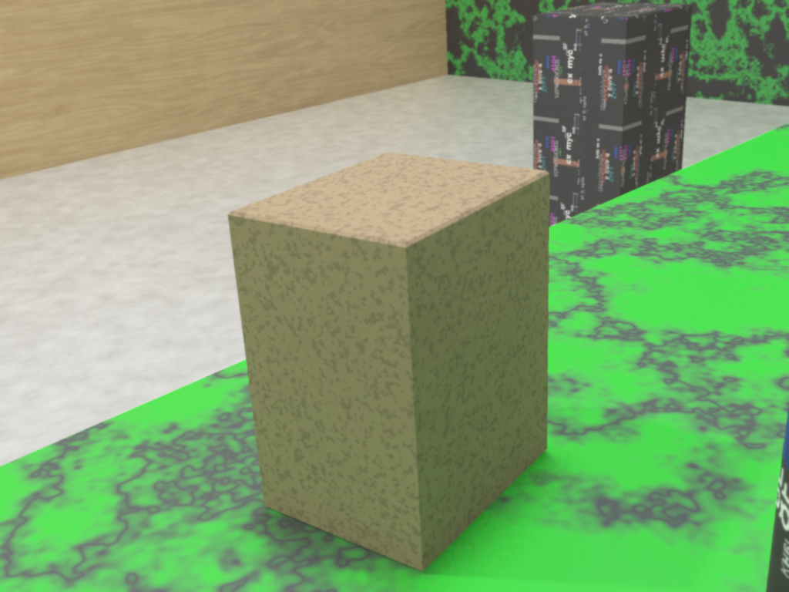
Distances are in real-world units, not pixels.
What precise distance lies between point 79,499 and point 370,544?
0.093m

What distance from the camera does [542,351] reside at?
271 millimetres

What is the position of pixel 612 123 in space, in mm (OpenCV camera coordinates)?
(412, -325, 1765)

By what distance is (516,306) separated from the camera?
25.3 centimetres

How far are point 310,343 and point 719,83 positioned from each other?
4026 mm

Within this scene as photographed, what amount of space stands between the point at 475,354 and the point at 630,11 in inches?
66.39

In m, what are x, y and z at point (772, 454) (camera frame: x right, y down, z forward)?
(0.113, 0.047, 0.279)

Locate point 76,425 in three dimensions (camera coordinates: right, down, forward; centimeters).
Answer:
(-55.4, 22.6, 163.4)

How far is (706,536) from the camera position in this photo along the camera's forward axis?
9.65 inches

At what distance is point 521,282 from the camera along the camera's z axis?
0.253 metres

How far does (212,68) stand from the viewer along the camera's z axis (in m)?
3.853

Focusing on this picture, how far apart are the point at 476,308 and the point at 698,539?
0.085 metres

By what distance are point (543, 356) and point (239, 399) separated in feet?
0.377

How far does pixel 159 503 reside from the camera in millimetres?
273

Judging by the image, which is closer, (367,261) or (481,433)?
(367,261)

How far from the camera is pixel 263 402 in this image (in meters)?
0.252

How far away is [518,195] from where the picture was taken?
24.3 cm

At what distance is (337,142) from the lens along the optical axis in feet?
11.712

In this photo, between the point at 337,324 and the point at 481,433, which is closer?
the point at 337,324
